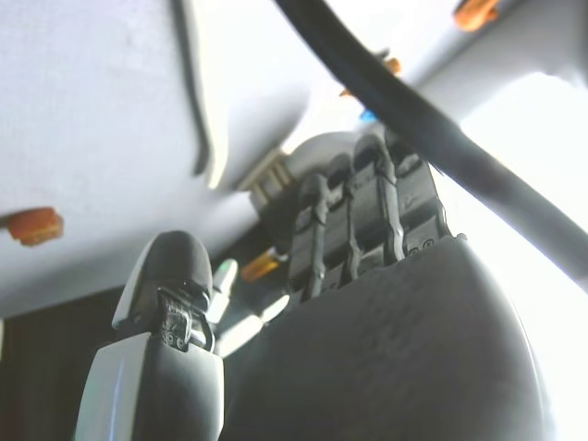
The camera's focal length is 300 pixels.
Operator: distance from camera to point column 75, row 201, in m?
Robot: 0.341 metres
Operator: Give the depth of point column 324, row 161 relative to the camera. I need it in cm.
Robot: 42.2 centimetres
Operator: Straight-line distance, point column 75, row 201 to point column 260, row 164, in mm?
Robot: 227 millimetres
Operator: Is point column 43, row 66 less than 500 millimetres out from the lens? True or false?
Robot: true
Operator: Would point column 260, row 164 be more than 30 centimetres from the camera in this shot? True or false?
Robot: true
